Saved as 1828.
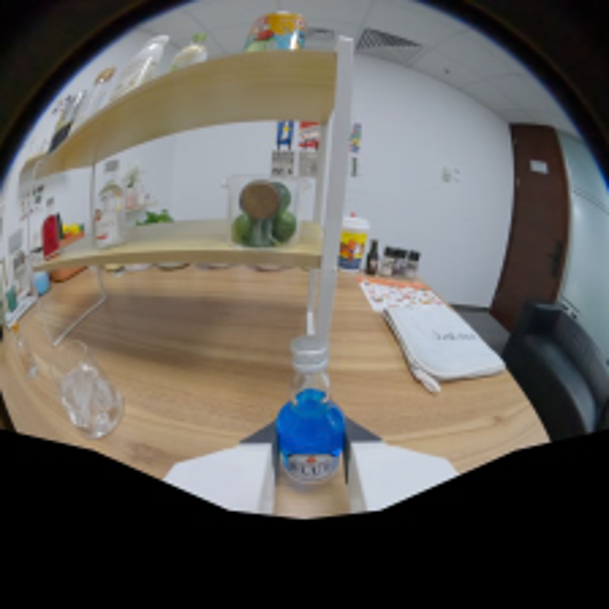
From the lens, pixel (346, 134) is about 123 millimetres away.
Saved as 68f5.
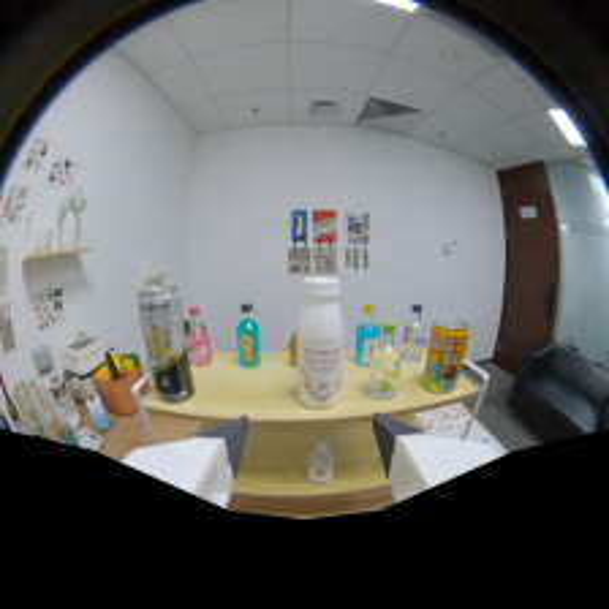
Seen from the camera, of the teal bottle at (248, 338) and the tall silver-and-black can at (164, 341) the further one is the teal bottle.
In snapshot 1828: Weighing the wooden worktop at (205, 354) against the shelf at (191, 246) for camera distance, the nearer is the shelf.
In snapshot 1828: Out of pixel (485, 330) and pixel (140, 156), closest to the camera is pixel (140, 156).
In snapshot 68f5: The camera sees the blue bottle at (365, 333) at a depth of 364 millimetres.
